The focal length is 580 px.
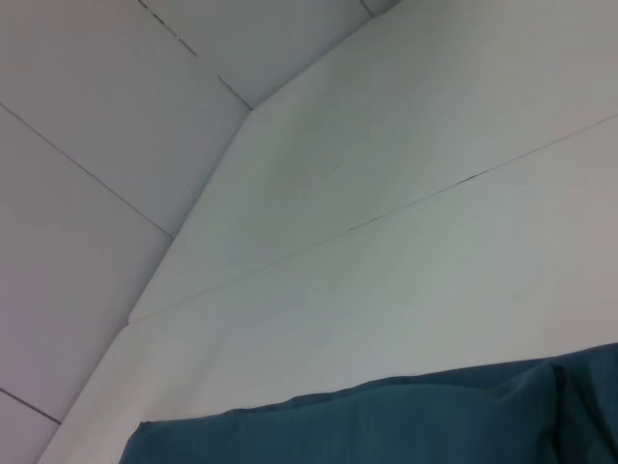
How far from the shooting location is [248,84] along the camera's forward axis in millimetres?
1262

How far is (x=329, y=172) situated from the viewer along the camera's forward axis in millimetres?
754

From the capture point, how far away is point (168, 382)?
2.304ft

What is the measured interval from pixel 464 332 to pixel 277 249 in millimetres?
357

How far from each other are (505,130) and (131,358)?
0.614 m

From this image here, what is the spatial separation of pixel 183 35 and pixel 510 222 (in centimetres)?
95.7

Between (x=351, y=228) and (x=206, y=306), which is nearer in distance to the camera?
(x=351, y=228)

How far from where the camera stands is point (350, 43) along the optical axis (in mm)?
1091

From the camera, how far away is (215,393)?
595 mm

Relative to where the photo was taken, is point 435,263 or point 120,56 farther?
point 120,56

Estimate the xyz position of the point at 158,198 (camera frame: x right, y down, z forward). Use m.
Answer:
(-0.295, -0.069, 1.113)

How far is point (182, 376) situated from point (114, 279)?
0.396m

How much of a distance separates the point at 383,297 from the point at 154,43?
0.888 meters

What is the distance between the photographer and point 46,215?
3.166 feet

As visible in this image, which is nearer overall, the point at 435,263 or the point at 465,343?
the point at 465,343

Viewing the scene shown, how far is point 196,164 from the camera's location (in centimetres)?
118.9

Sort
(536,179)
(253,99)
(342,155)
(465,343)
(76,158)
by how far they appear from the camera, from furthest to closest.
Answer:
(253,99) → (76,158) → (342,155) → (536,179) → (465,343)

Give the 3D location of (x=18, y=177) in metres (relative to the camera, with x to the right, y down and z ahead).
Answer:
(-0.473, -0.092, 0.945)

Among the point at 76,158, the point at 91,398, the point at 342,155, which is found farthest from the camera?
the point at 76,158

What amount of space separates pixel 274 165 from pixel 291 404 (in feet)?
1.732

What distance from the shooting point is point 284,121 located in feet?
3.497

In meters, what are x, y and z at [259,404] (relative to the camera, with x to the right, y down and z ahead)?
(-0.049, 0.150, 0.519)

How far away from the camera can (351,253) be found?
0.574 m
